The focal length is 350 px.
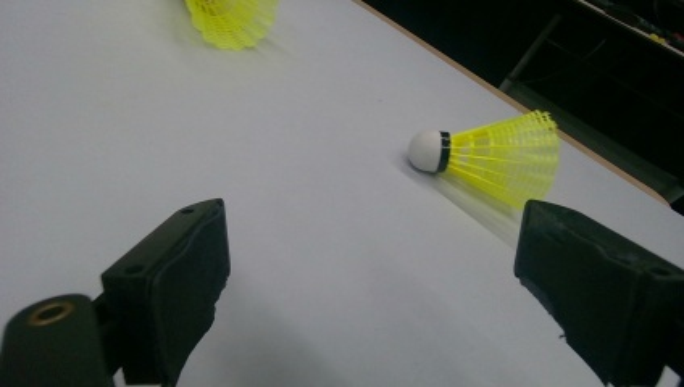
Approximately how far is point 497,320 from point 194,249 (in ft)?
0.484

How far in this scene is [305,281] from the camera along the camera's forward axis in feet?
0.474

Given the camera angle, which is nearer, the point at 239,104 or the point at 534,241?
the point at 534,241

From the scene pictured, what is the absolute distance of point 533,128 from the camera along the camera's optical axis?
20.7 cm

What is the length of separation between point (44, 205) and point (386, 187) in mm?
157

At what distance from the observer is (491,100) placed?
0.378m

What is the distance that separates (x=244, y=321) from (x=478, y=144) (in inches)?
6.53

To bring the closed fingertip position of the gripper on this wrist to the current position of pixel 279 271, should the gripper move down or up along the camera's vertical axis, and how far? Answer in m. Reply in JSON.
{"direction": "down", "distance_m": 0.026}

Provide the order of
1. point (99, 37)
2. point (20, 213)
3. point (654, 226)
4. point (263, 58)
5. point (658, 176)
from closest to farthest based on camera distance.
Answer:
point (20, 213), point (99, 37), point (263, 58), point (654, 226), point (658, 176)

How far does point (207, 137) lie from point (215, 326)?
0.333 ft

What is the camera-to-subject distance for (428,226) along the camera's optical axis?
19.5 cm

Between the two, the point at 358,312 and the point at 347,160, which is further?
the point at 347,160

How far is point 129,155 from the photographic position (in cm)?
15.7

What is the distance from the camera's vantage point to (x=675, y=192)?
4.271 feet

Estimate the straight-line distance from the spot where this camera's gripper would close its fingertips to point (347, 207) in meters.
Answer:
0.071

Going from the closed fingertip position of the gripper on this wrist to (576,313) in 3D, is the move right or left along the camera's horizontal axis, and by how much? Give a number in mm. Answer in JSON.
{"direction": "right", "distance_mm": 43}

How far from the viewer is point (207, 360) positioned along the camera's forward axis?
11.2cm

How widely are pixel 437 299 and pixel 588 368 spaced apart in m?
0.080

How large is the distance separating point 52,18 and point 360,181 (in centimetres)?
20.6

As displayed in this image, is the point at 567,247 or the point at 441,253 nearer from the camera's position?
the point at 567,247

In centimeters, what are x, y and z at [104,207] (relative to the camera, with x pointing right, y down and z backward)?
(-9.2, 0.5, -13.6)

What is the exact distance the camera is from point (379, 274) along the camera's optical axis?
0.526 ft

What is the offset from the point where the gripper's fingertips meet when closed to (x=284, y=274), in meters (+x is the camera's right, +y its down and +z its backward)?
(-0.032, 0.027, -0.031)

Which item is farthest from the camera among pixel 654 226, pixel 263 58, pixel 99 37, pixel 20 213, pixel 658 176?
pixel 658 176

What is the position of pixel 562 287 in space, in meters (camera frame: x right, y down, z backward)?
(0.051, 0.022, -0.080)

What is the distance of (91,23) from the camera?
0.709 feet

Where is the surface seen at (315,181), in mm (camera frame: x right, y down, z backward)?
(-14, -6, -188)
